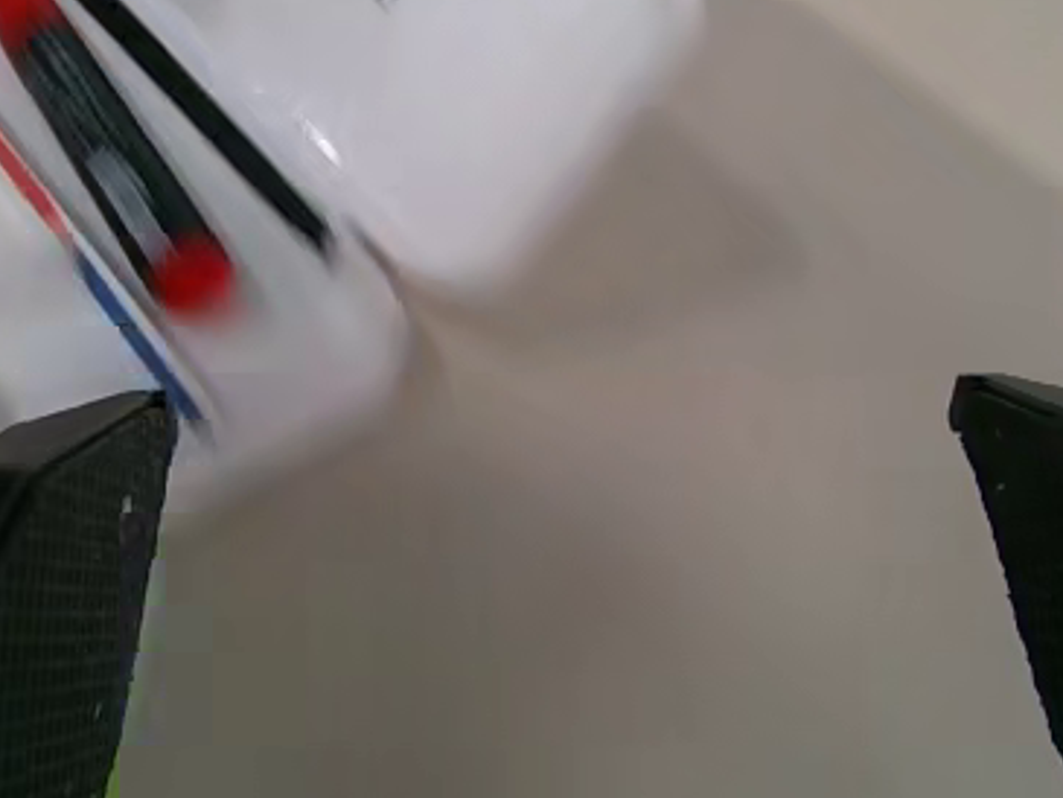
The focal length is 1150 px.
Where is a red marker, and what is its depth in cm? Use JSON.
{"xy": [179, 254], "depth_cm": 25.1}
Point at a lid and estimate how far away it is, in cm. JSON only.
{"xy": [438, 7], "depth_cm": 27.4}
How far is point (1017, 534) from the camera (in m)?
0.093
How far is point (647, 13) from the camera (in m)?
0.244
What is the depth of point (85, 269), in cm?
24.9
